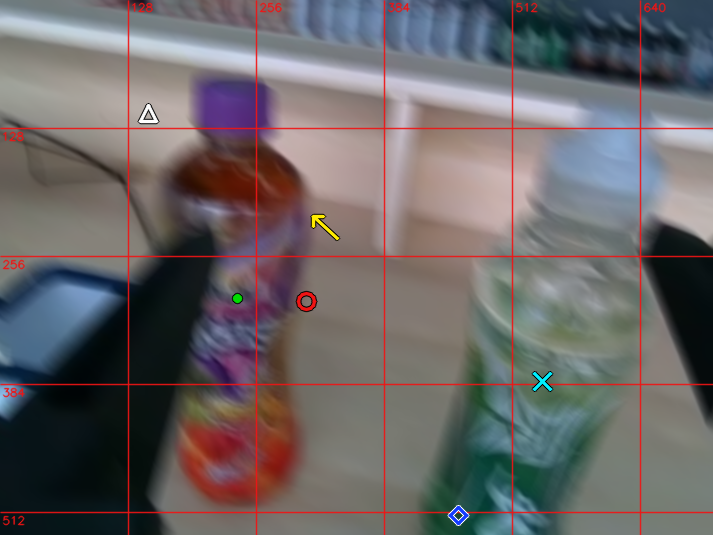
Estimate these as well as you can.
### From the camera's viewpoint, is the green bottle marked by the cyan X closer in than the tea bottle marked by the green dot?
Yes

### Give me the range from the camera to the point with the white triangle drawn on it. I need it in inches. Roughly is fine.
25 inches

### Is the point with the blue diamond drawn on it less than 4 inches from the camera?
No

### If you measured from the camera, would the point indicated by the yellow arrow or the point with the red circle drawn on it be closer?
The point with the red circle drawn on it

